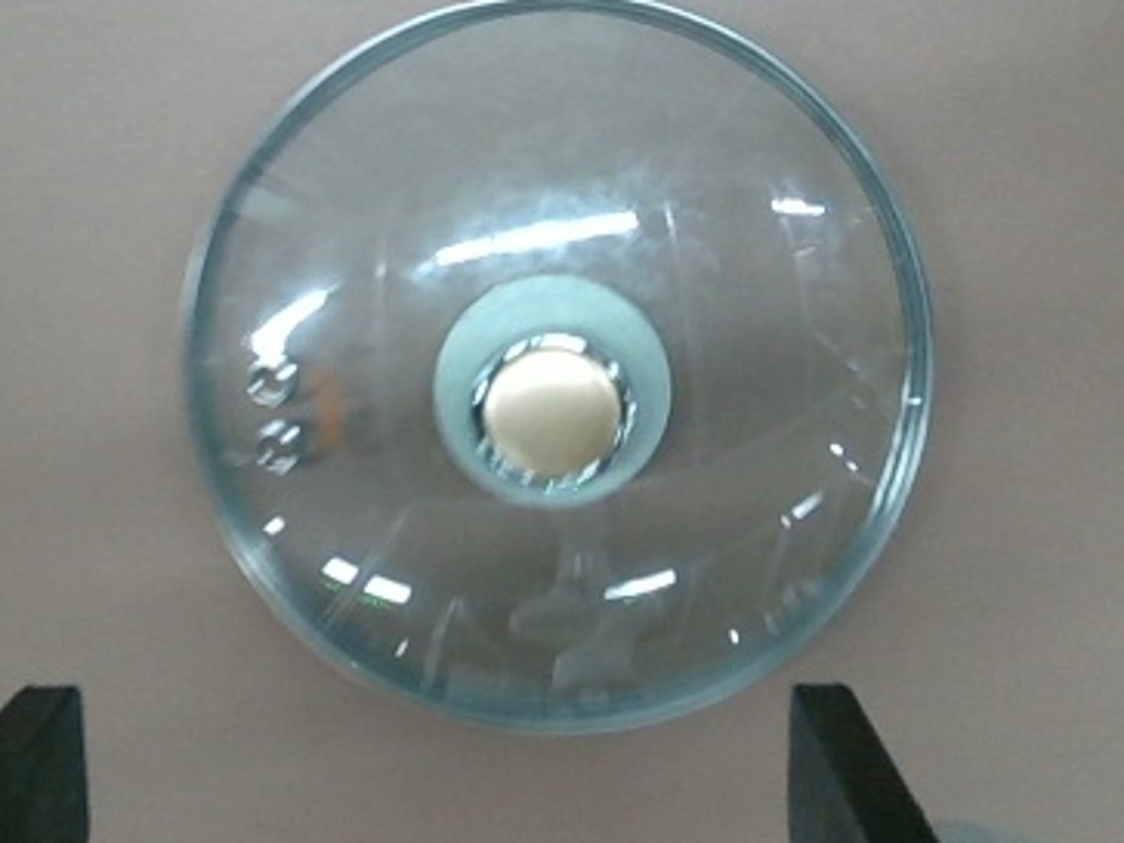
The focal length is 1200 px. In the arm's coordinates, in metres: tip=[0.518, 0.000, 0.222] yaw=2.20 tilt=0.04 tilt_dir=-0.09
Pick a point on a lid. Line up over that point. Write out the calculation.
Lid: pixel (557, 353)
Where the gripper would land: (500, 391)
Gap right in the image ≈ 0.017 m
Gap up in the image ≈ 0.010 m
Image right, in the arm's axes = (cos(yaw), sin(yaw)) = (cos(2.20), sin(2.20)) = (-0.589, 0.808)
Image up, in the arm's axes = (-sin(yaw), cos(yaw)) = (-0.808, -0.589)
Move = gap right × image right + gap up × image up = 0.017 × (-0.589, 0.808) + 0.010 × (-0.808, -0.589) = (-0.018, 0.008) m
Goal = tip + move = (0.518, 0.000) + (-0.018, 0.008) = (0.500, 0.008) m
Distance to move = √((-0.018)² + 0.008²) = 0.01970 m
Lined up to begin with (within 0.02 m)? 0.01970 < 0.02, so yes
